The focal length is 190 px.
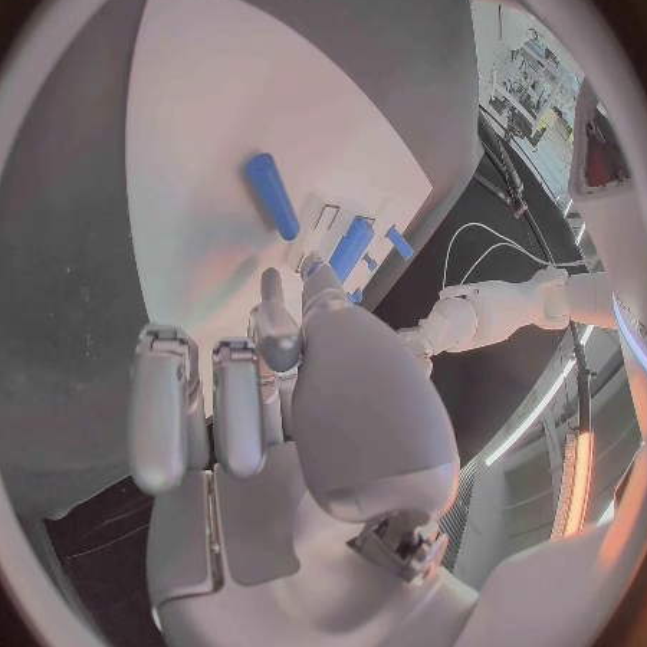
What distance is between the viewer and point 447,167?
0.275 meters

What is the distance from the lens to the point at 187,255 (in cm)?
9.0

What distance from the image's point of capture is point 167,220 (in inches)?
2.72

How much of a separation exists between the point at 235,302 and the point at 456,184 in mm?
568

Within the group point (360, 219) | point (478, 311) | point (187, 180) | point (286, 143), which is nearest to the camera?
point (187, 180)

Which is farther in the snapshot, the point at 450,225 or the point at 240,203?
the point at 450,225

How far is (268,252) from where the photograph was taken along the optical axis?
137 mm

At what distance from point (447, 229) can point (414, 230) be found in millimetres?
322

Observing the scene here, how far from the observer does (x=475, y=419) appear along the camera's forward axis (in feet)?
2.842

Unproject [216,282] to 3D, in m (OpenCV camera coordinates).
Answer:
(-0.073, -0.023, 0.120)

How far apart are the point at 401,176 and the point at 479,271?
23.70 inches

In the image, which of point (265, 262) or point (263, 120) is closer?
point (263, 120)

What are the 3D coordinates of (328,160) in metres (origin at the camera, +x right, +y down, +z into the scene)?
(0.004, -0.089, 0.115)

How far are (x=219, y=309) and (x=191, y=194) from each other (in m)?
0.083

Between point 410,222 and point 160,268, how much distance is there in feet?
1.235

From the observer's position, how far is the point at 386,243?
1.009ft

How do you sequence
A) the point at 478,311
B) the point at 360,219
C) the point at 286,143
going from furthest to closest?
the point at 478,311, the point at 360,219, the point at 286,143

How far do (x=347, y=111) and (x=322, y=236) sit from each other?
0.280ft

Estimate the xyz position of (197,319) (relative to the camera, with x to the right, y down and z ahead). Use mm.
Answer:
(-96, -2, 129)

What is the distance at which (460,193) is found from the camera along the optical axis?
509 mm

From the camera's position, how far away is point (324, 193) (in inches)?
5.30

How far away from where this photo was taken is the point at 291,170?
0.102m

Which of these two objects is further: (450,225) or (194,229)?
(450,225)
